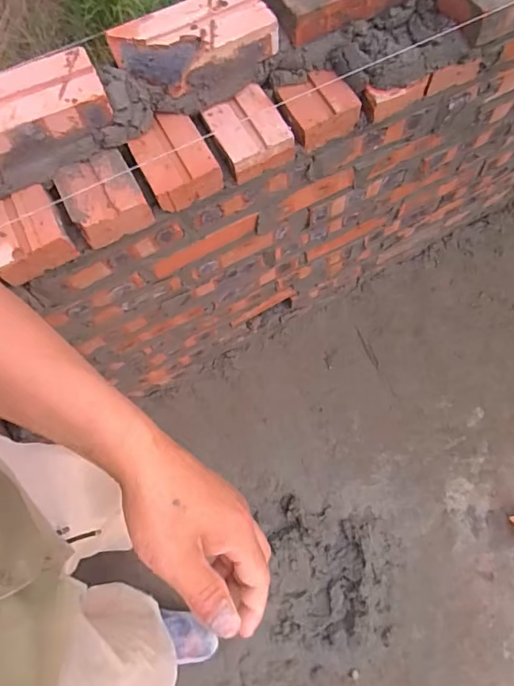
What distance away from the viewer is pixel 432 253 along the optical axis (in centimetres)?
133.2

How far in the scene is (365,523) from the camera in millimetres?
1165

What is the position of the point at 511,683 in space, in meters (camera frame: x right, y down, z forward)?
(0.551, 0.732, 1.073)

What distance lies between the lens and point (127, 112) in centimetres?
61.1

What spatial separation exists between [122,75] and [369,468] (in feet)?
3.251

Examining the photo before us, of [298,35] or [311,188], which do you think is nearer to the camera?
[298,35]

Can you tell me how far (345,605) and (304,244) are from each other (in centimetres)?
79.7

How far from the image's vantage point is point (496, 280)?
1.295 meters

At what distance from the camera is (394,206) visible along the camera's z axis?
0.981 meters

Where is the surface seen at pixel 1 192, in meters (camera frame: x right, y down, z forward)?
(-0.322, -0.193, 0.616)

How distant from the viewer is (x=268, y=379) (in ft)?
4.170

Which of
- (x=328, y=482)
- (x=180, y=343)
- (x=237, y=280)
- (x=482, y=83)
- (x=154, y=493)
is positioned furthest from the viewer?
(x=328, y=482)

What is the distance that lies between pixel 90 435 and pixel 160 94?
1.621 feet

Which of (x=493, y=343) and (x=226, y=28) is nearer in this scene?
(x=226, y=28)

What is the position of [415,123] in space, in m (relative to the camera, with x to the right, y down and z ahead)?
(0.252, -0.349, 0.736)

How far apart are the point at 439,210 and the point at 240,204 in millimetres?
635

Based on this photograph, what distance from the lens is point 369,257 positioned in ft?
3.855

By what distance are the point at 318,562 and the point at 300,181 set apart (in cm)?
86.7

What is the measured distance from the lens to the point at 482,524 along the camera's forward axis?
3.786 ft

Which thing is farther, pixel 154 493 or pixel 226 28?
pixel 226 28

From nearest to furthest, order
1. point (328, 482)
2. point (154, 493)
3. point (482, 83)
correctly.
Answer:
1. point (154, 493)
2. point (482, 83)
3. point (328, 482)

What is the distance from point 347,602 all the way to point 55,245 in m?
0.970

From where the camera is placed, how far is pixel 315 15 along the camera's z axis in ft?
2.023
